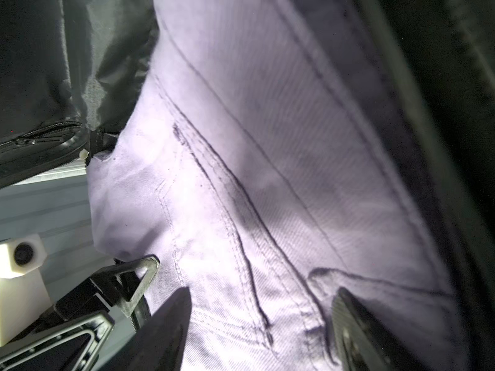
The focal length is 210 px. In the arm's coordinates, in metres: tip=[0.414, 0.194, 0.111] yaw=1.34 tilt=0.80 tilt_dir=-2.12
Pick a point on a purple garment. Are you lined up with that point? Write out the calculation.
Purple garment: pixel (247, 182)
Where the gripper would land if it went straight down: (278, 284)
Gap right in the image ~ -0.020 m
Gap up in the image ~ 0.047 m
Image right, in the arm's axes = (cos(yaw), sin(yaw)) = (cos(1.34), sin(1.34)) = (0.229, 0.973)
Image up, in the arm's axes = (-sin(yaw), cos(yaw)) = (-0.973, 0.229)
Move = gap right * image right + gap up * image up = -0.020 * (0.229, 0.973) + 0.047 * (-0.973, 0.229) = (-0.050, -0.009) m
Target = tip + move = (0.414, 0.194) + (-0.050, -0.009) = (0.364, 0.185) m
Distance to move = sqrt((-0.050)**2 + (-0.009)**2) = 0.051 m
Lined up (within 0.02 m)? 0.051 >= 0.02, so no
